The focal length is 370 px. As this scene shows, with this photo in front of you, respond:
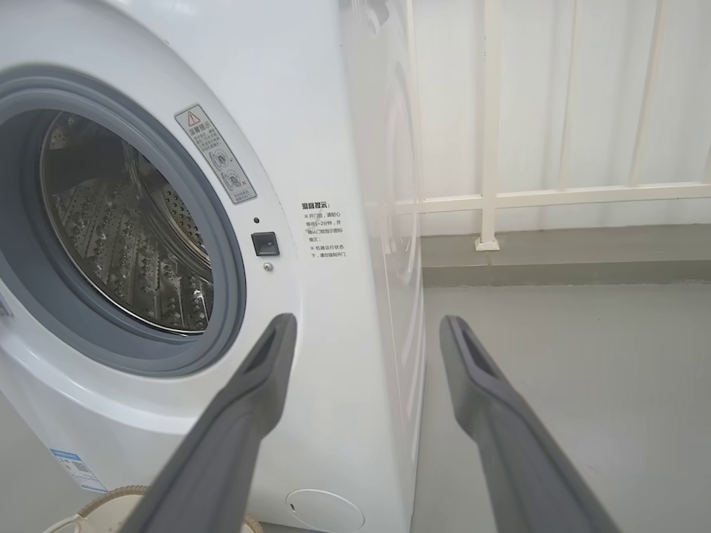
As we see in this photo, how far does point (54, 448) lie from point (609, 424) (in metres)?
0.95

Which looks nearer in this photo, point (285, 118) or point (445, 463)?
point (285, 118)

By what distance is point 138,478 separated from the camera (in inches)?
21.28

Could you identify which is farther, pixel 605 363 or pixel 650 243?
pixel 650 243

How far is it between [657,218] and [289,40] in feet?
4.60

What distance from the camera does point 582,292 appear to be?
102.9cm

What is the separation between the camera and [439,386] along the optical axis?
774 millimetres

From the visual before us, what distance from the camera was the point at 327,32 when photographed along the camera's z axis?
23.3 centimetres

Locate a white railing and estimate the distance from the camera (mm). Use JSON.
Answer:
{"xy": [587, 195], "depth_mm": 1110}

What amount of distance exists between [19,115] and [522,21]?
1139 millimetres

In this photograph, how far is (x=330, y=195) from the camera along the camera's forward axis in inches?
10.90

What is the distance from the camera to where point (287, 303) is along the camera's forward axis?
1.150 feet

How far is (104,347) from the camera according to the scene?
17.79 inches

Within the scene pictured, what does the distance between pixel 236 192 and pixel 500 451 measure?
0.30 metres

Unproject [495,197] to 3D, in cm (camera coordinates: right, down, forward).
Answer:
(44.0, -21.8, 116.8)

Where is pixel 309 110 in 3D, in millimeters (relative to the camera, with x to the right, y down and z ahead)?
(-31, -105, 255)

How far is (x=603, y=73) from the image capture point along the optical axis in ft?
3.29

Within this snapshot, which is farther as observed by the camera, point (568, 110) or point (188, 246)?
point (568, 110)
